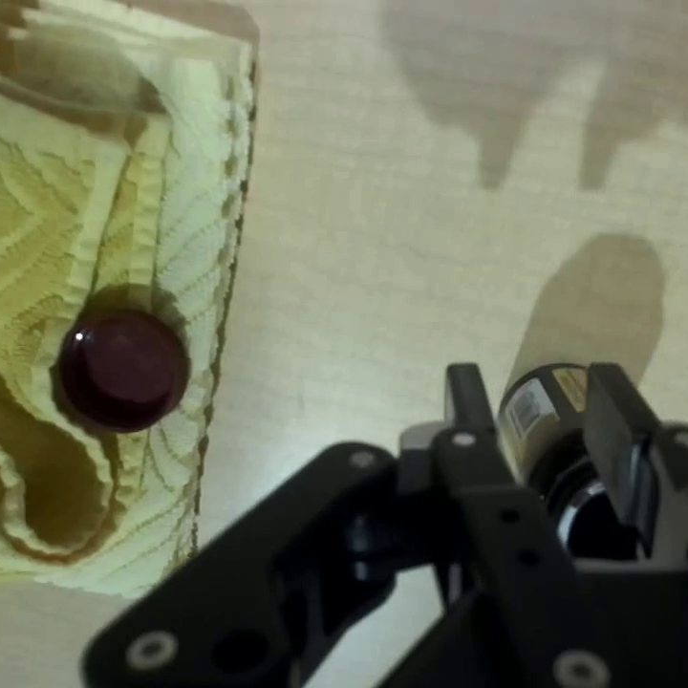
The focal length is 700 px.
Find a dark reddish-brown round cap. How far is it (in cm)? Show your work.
Location: (121, 364)
Endpoints: (58, 370), (187, 370)
Span in pixels = 187 - 58 = 129 px
Actual span ≈ 4.0 cm
Depth = focal length × actual span / span in pixels = 700 × 4.0 / 129 = 21.7 cm
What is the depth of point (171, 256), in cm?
23.1
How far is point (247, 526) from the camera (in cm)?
10.2
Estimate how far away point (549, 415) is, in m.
0.22
